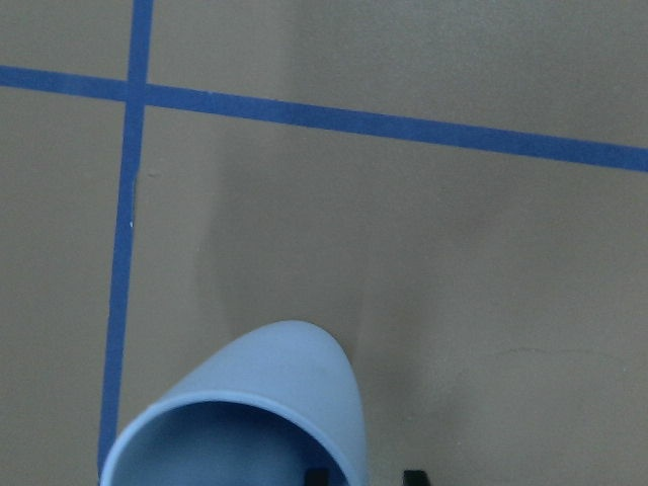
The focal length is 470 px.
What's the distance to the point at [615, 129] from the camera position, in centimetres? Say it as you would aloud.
twenty-one centimetres
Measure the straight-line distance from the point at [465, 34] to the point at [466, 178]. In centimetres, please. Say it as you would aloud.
six centimetres
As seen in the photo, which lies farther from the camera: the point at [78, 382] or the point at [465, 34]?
the point at [78, 382]
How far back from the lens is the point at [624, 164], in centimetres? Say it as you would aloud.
twenty-one centimetres
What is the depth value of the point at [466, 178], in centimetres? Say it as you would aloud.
twenty-two centimetres
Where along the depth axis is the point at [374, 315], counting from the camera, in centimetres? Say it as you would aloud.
twenty-three centimetres
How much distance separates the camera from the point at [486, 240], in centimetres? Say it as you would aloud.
twenty-two centimetres
